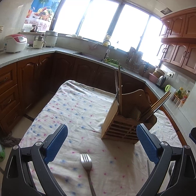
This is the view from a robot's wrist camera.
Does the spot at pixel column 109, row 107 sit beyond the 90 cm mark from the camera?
no

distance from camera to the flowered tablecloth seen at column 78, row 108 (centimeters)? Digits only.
38.2

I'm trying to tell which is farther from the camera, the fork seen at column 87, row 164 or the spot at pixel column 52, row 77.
spot at pixel column 52, row 77

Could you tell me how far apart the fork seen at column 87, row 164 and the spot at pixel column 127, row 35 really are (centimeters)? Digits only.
208.0

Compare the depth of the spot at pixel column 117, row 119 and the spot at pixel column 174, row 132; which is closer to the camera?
spot at pixel column 117, row 119

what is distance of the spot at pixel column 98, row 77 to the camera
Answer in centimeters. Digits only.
129.9

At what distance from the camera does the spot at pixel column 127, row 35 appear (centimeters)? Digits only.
153.5

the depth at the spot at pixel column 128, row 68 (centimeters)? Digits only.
155.1

